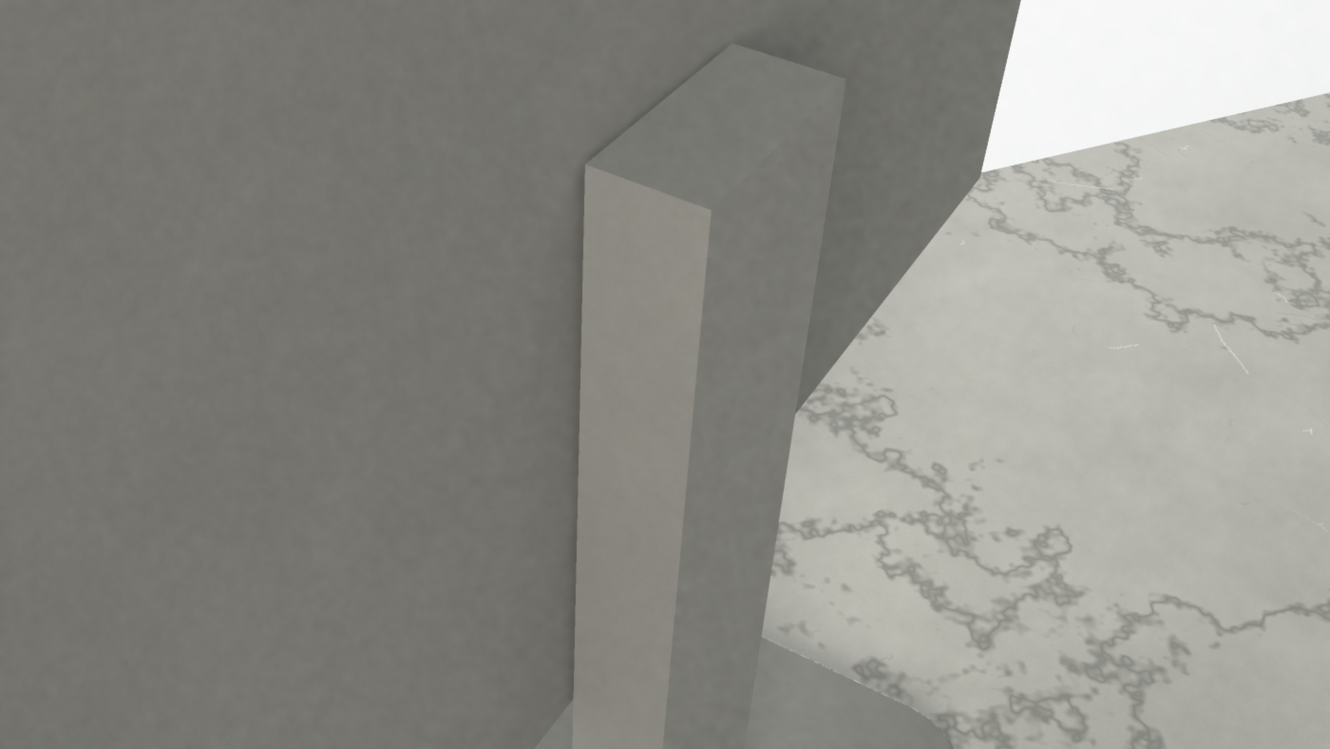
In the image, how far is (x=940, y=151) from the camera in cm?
47.5

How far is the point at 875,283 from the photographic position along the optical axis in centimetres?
46.3

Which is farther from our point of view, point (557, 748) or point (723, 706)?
point (557, 748)

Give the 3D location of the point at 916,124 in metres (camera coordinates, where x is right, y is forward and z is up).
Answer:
(0.077, 0.436, 0.076)

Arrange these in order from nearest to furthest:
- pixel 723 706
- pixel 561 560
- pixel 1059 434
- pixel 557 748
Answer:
pixel 561 560, pixel 723 706, pixel 557 748, pixel 1059 434

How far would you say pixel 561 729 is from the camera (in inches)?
18.96

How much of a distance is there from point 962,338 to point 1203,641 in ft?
0.617

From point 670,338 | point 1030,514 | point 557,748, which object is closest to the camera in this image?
point 670,338

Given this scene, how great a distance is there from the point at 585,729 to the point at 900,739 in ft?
0.563

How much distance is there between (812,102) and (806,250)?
3.6 centimetres

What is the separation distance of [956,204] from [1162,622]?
0.178 m

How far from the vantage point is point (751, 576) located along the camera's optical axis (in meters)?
0.353

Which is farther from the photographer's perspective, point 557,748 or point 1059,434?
point 1059,434

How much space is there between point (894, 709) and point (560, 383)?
0.266m

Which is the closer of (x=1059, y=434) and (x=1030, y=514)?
(x=1030, y=514)

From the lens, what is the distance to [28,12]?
0.138 metres

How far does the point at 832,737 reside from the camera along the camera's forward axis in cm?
48.5

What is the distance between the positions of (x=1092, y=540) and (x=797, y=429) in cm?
12.9

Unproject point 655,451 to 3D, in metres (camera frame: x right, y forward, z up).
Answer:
(-0.002, 0.281, -0.015)

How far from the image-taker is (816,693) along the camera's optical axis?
1.637ft

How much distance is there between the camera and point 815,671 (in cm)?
50.6

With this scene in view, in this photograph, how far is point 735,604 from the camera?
0.349m

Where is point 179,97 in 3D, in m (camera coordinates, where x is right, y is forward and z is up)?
(-0.054, 0.159, 0.031)
